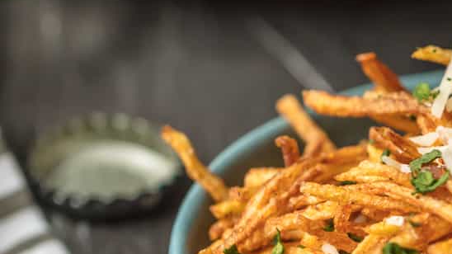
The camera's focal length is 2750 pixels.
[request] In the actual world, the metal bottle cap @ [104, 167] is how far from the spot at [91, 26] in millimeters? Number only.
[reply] 79
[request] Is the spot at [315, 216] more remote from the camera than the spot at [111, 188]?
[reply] No
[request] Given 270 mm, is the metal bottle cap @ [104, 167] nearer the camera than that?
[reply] No
